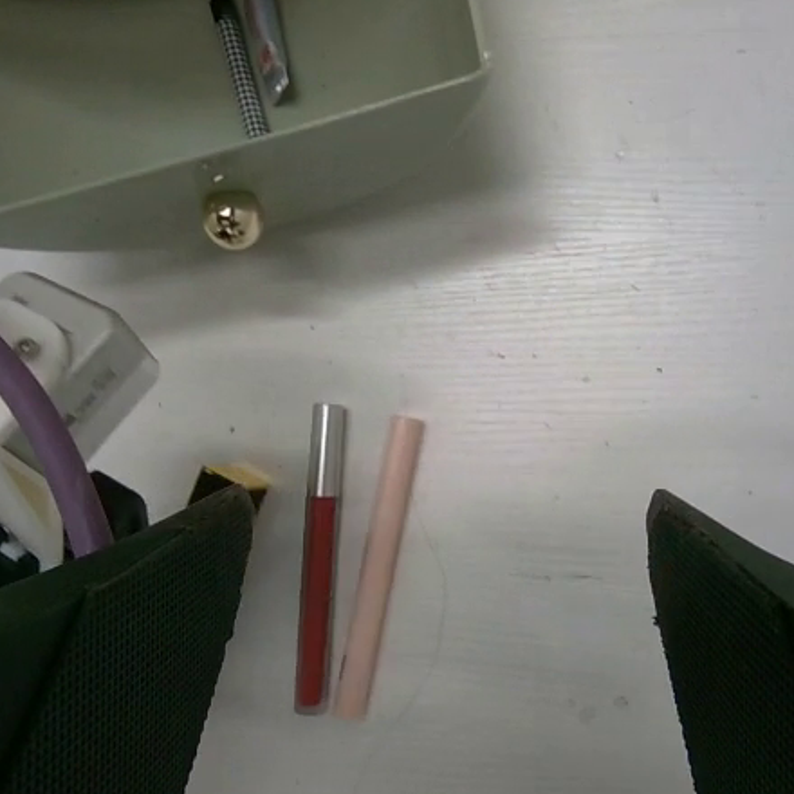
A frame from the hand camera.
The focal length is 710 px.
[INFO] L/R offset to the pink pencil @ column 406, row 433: 1.0 inches to the left
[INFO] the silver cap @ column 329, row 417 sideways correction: 2.3 inches to the left
